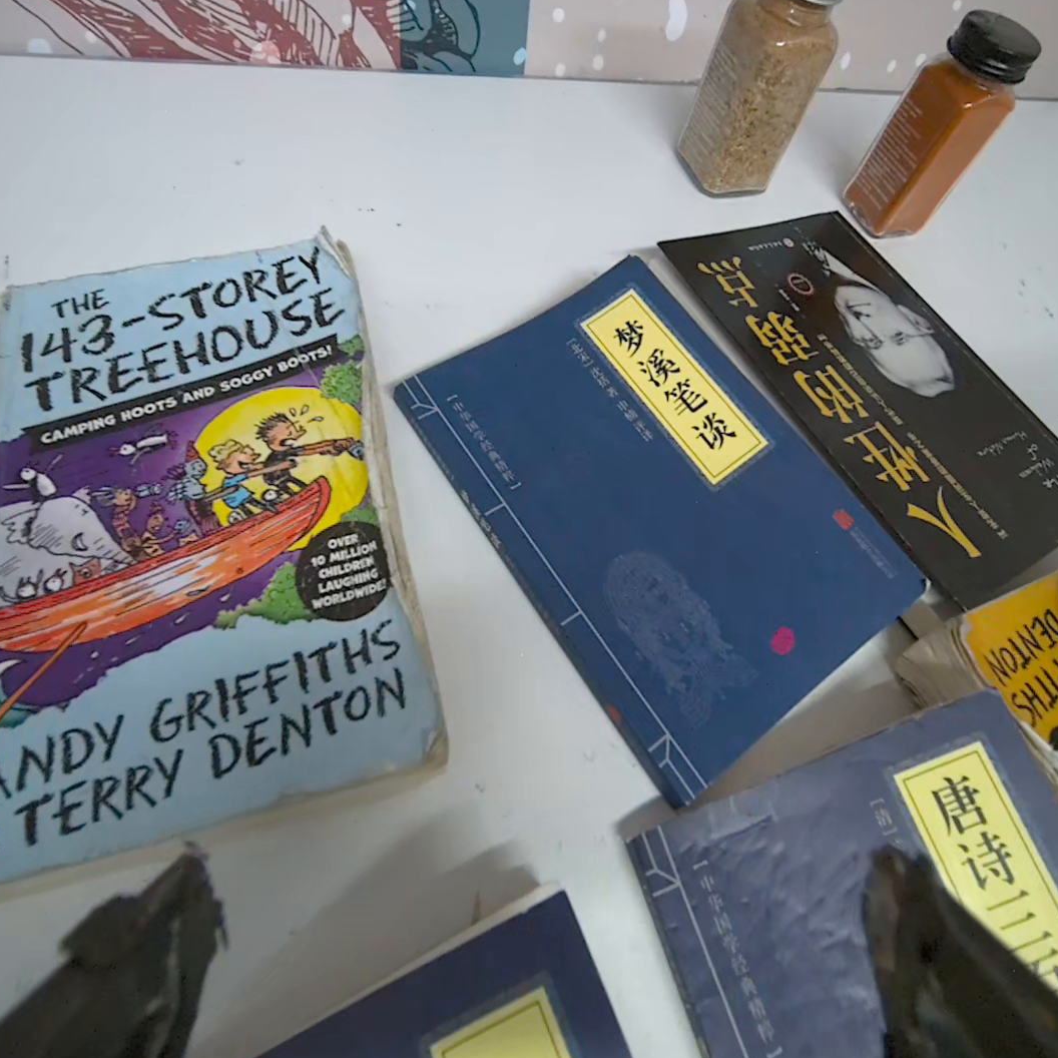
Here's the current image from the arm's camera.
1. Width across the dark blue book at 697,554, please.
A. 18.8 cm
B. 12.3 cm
A
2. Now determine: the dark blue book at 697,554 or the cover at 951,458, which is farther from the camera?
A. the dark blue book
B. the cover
B
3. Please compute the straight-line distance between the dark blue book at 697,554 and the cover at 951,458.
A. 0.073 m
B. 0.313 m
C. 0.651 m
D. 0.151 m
D
